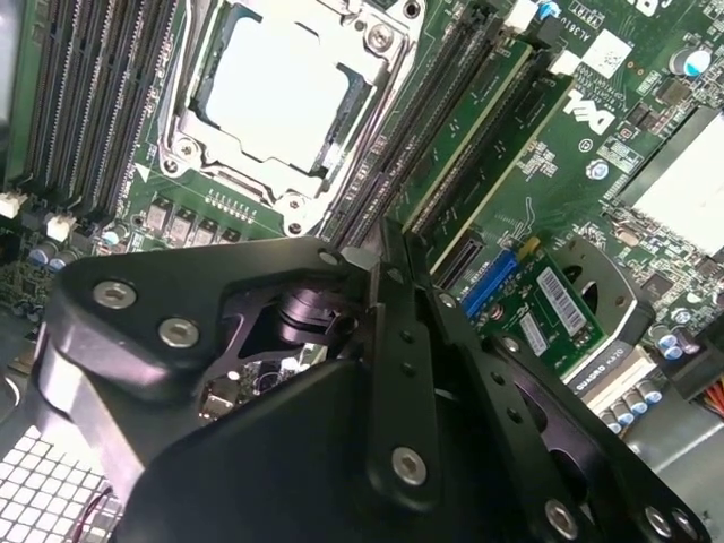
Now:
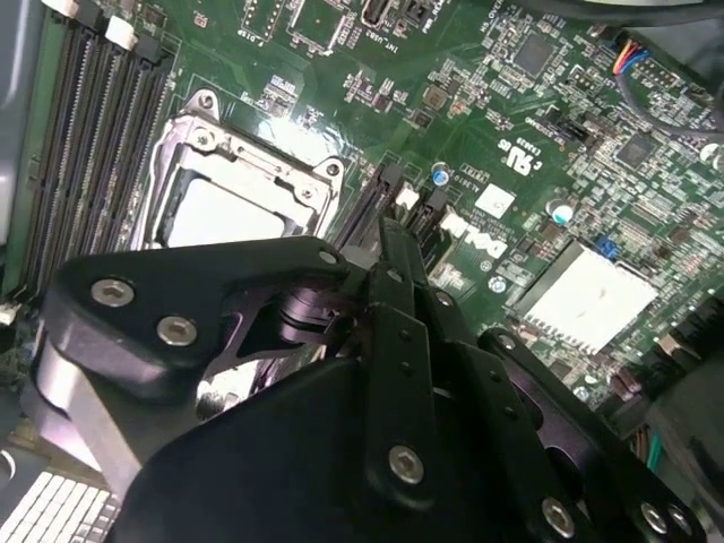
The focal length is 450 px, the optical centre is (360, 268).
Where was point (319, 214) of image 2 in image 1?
[391, 72]
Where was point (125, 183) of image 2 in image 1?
[153, 30]
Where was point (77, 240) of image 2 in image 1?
[93, 114]
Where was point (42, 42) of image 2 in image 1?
out of view
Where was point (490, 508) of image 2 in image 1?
on the gripper
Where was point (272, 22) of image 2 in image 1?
out of view
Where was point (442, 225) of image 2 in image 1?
[553, 68]
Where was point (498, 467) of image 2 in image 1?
on the gripper
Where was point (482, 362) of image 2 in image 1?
on the gripper
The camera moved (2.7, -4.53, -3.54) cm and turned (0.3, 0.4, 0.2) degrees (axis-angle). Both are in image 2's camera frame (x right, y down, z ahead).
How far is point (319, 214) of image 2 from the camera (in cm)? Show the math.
Same point in image 1: (391, 72)
Lens distortion: small
Without the rotation = (391, 72) rotated by (-0.3, -0.4, -0.2) degrees = (387, 75)
Shift in y = 75 - 214 = -139 px
Pixels from centre = 75 - 268 = -193 px
Depth = (focal length · move down - pixels from centre · move ahead) / shift = (450 · (-4.53) - (-193) · (-3.54)) / (-139) = (-2038.5 - 683.22) / (-139) = -2721.72 / (-139) = 19.6 cm
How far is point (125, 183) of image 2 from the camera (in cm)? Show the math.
Same point in image 1: (153, 30)
Lens distortion: small
Without the rotation = (153, 30) rotated by (-0.3, -0.4, -0.2) degrees = (149, 33)
Shift in y = 33 - 183 = -150 px
Pixels from centre = 33 - 268 = -235 px
Depth = (focal length · move down - pixels from centre · move ahead) / shift = (450 · (-4.53) - (-235) · (-3.54)) / (-150) = (-2038.5 - 831.9) / (-150) = -2870.4 / (-150) = 19.1 cm
